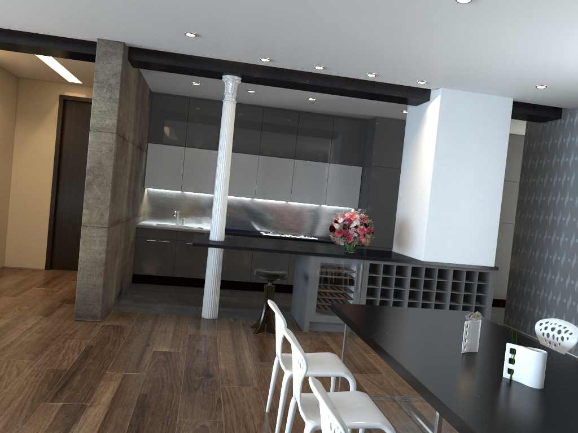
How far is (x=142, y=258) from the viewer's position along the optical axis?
7.63 meters

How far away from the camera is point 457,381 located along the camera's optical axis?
2.38 meters

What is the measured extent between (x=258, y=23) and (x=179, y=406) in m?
3.14

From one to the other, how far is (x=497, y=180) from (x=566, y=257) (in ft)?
4.28

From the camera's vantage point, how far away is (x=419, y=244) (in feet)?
20.0

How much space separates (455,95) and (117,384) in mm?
4750

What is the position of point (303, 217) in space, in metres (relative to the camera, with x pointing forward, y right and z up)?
(8.81, 0.25, -0.02)

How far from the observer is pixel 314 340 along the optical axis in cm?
547

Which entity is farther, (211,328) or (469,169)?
(469,169)

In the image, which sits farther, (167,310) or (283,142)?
(283,142)

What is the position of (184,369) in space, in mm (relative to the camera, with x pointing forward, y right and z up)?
(4236, -886, -1292)

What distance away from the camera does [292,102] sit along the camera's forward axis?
767cm

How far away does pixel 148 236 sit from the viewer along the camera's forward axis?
763 centimetres

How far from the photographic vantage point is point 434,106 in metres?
6.02

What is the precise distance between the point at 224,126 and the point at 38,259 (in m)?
4.24

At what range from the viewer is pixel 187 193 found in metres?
8.46

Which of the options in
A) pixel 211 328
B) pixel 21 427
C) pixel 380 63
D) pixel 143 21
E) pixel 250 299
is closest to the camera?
pixel 21 427

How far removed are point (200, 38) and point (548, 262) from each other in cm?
507

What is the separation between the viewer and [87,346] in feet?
15.0

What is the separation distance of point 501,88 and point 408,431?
400cm

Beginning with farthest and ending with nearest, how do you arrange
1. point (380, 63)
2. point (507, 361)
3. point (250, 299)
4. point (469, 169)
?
point (250, 299) → point (469, 169) → point (380, 63) → point (507, 361)

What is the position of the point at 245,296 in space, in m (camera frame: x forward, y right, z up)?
(7.51, -0.65, -1.20)

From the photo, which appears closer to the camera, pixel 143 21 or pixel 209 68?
pixel 143 21
